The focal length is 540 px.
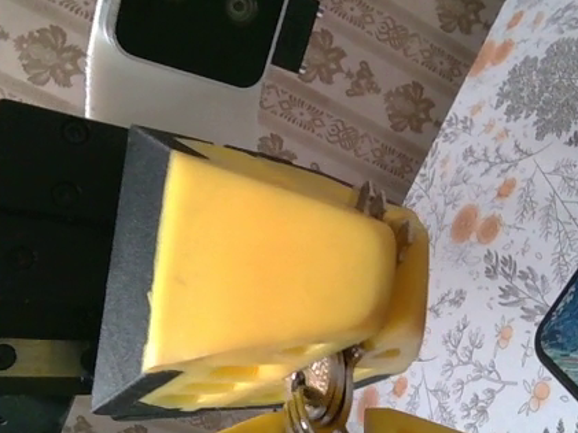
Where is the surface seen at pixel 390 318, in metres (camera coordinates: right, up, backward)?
(0.014, -0.015, -0.075)

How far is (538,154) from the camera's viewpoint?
0.434 metres

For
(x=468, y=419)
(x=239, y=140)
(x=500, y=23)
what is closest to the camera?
(x=239, y=140)

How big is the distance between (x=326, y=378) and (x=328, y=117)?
0.615 meters

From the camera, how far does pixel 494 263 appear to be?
0.429 meters

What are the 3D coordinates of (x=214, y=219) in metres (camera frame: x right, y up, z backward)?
(-0.011, -0.001, -0.078)

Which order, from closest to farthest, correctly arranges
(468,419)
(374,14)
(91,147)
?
1. (91,147)
2. (468,419)
3. (374,14)

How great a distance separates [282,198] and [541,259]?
14.09 inches

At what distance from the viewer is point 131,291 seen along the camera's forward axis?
0.091 m

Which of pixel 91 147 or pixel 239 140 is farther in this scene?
pixel 239 140

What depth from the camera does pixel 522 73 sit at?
50.8 cm

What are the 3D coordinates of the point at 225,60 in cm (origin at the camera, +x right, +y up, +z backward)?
(-1.7, 4.1, -14.4)

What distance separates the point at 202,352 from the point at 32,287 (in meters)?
0.066

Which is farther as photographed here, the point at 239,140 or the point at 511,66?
the point at 511,66

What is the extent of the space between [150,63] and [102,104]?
0.055 ft

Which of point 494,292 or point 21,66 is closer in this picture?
point 494,292

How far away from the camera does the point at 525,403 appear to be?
13.39 inches

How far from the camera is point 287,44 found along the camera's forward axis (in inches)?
6.18

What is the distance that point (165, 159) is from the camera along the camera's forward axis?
85mm

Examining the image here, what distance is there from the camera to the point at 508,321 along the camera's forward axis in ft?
1.269

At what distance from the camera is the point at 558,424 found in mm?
310

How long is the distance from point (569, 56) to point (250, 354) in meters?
0.473

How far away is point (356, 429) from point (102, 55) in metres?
0.473
